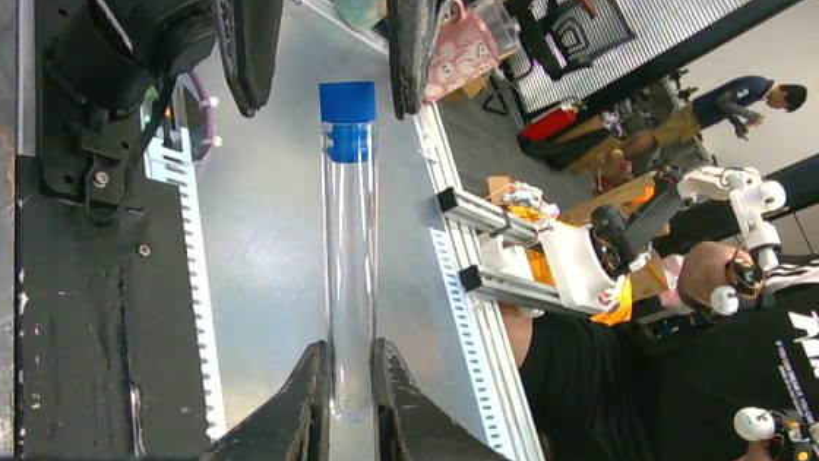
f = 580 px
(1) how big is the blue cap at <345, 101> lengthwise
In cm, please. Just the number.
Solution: 1
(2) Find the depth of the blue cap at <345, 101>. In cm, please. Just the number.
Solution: 12
